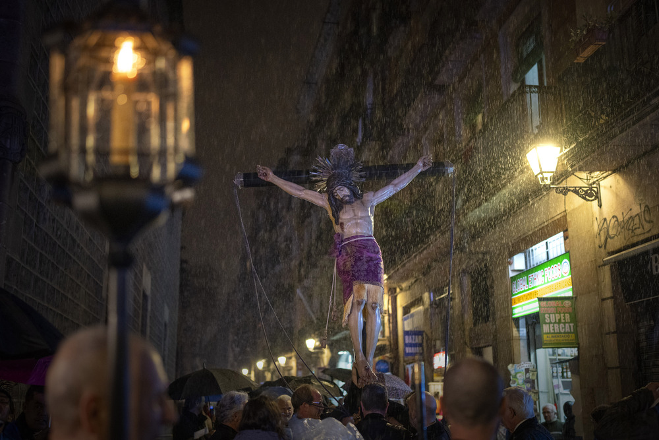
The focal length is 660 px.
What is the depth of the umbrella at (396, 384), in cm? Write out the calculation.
Opposite edges: (377, 372), (412, 391)
True size ≈ 39.6 cm
Apparent size = √((412 - 377)² + (391 - 372)²) = 40 px
Distance = focal length · true size / apparent size = 660 · 39.6 / 40 = 653.4 cm
